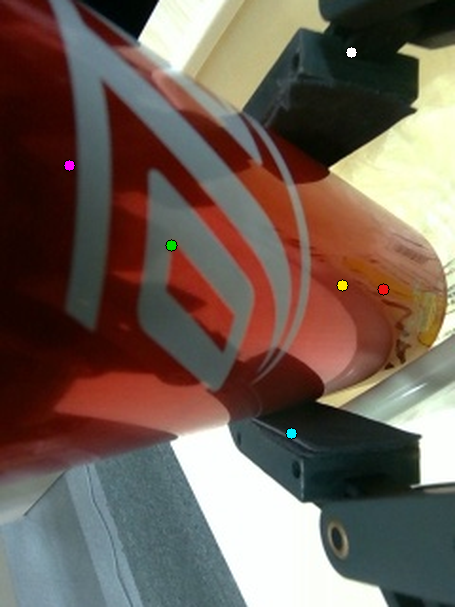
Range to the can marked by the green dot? 1.6 in.
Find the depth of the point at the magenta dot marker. 1.3 in.
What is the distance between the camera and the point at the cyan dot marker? 3.0 in.
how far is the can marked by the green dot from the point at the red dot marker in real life 2.1 in.
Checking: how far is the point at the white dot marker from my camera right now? 2.8 in.
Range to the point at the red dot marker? 3.1 in.
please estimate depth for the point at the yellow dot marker 2.7 in.
